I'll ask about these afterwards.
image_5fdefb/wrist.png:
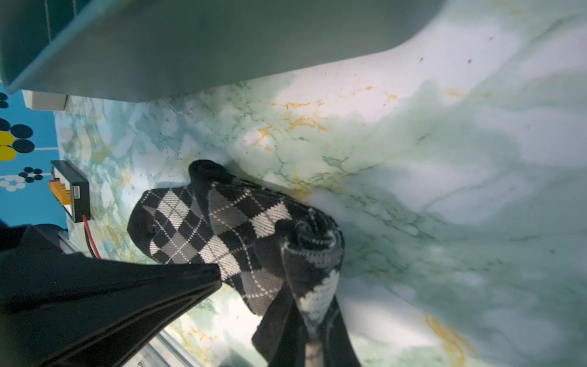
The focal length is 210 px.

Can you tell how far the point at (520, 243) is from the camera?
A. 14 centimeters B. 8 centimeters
B. 8 centimeters
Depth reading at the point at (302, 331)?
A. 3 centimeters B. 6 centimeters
B. 6 centimeters
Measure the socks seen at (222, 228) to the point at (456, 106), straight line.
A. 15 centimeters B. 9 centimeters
A. 15 centimeters
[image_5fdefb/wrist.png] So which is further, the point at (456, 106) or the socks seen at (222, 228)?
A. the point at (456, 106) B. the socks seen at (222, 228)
B. the socks seen at (222, 228)
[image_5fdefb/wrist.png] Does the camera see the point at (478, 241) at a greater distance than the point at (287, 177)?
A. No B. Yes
A. No
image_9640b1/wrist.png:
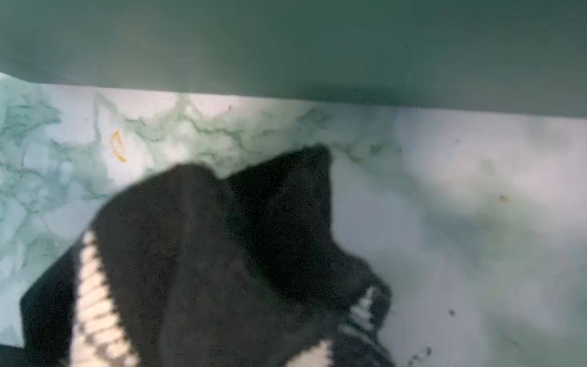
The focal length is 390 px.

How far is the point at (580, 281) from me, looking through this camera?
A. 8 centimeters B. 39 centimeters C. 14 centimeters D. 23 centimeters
A. 8 centimeters
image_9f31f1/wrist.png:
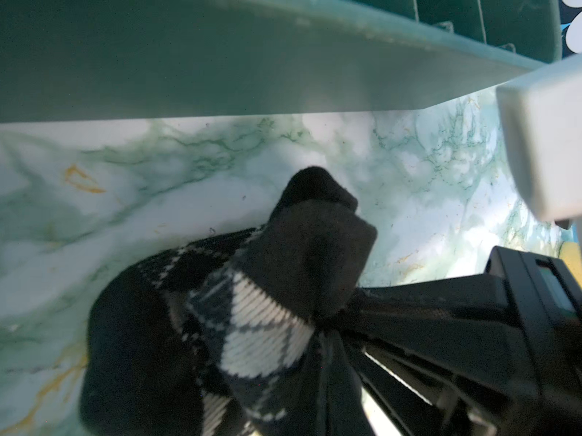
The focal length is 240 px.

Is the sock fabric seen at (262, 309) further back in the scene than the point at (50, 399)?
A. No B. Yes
A. No
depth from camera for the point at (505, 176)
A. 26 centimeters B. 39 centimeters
A. 26 centimeters
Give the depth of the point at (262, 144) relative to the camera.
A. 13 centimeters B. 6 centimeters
A. 13 centimeters
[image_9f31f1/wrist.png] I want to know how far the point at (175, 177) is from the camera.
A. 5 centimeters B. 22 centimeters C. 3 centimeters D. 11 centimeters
D. 11 centimeters
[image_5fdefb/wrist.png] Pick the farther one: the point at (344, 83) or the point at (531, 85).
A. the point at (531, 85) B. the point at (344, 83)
B. the point at (344, 83)
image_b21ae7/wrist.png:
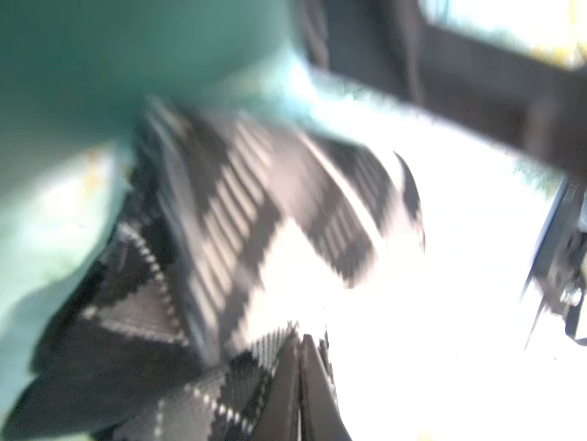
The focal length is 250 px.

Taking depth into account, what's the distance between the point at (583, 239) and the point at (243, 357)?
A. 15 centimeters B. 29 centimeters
B. 29 centimeters
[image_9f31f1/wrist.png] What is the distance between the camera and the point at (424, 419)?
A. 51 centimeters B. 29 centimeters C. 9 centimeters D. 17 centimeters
C. 9 centimeters
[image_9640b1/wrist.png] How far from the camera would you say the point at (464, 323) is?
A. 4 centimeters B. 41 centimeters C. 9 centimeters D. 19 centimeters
C. 9 centimeters
